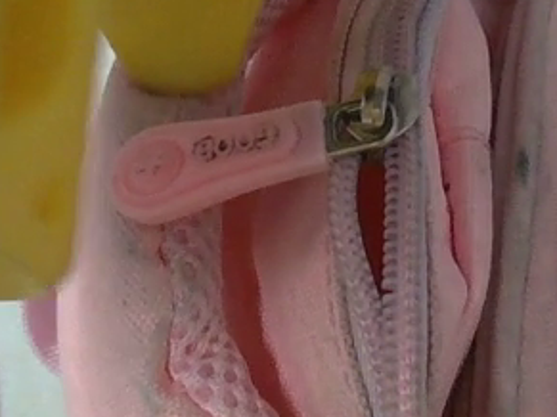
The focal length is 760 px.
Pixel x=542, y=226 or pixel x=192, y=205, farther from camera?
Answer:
pixel x=542, y=226
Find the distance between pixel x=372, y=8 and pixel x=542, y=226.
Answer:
57 mm
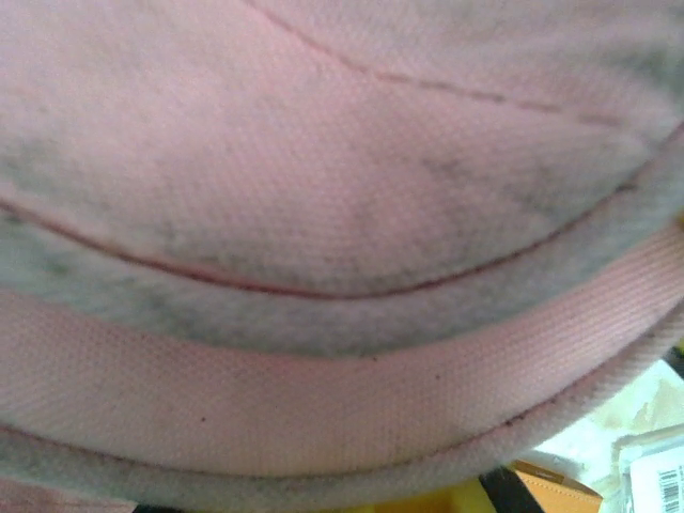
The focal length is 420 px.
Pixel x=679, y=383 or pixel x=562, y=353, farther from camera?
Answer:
pixel x=679, y=383
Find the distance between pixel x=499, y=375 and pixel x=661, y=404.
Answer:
272 mm
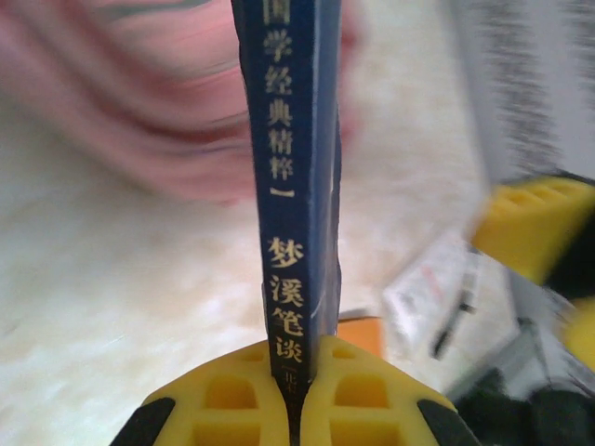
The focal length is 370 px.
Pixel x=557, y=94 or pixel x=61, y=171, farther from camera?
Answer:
pixel x=557, y=94
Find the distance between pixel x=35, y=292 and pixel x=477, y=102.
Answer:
820 mm
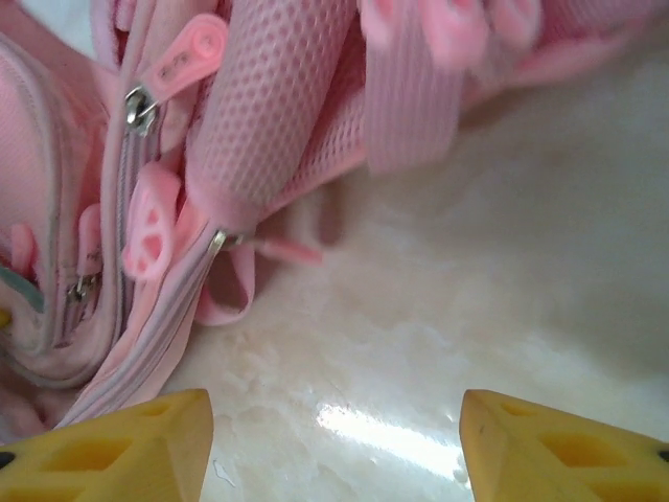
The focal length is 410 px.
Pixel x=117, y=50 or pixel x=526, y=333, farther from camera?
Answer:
pixel x=117, y=50
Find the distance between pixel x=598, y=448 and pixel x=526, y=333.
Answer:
49 mm
